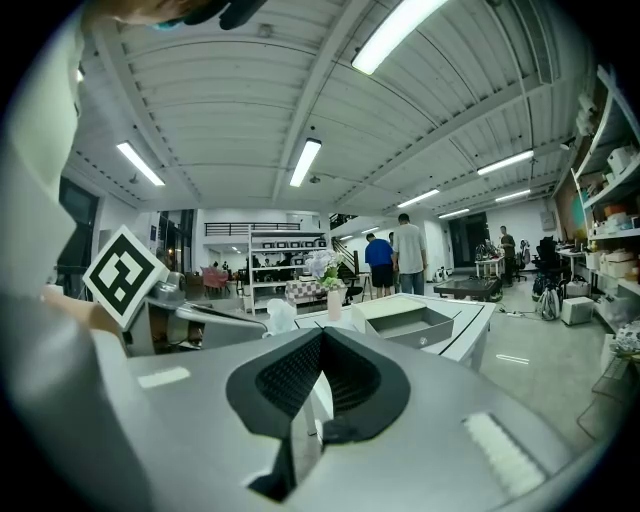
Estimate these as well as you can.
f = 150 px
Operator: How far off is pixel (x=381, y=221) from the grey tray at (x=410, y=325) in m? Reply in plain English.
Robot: 5.07 metres
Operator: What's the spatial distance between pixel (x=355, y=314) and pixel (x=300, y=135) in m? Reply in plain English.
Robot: approx 2.34 metres
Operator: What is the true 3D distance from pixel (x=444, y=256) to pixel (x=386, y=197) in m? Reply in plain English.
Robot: About 3.14 metres, straight-line.
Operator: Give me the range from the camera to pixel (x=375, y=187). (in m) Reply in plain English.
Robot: 3.43 metres, roughly.
